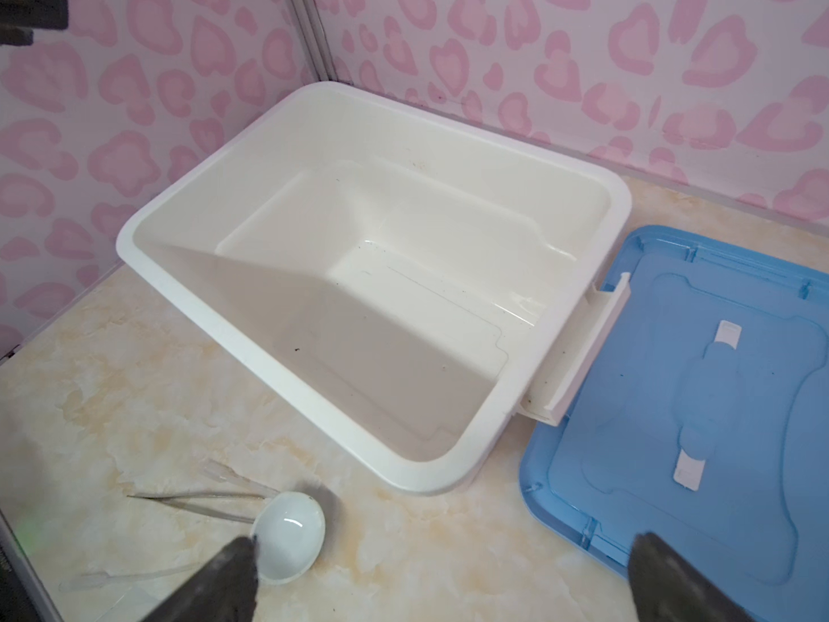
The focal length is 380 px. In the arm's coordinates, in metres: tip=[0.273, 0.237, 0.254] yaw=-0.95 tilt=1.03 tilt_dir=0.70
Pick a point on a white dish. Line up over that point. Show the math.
White dish: pixel (292, 536)
Spot straight below the gripper: (482, 582)
Gap right in the image ≈ -0.163 m
Gap up in the image ≈ 0.033 m
Image right, in the arm's axes = (cos(yaw), sin(yaw)) = (cos(-0.95), sin(-0.95)) = (0.582, -0.813)
Image up, in the arm's axes = (-sin(yaw), cos(yaw)) = (0.813, 0.582)
Move = gap right × image right + gap up × image up = -0.163 × (0.582, -0.813) + 0.033 × (0.813, 0.582) = (-0.068, 0.152) m
New position = tip + move = (0.273, 0.237) + (-0.068, 0.152) = (0.205, 0.389) m
Distance to move = √((-0.068)² + 0.152²) = 0.167 m
Lined up to begin with (within 0.02 m)? 0.167 ≥ 0.02, so no
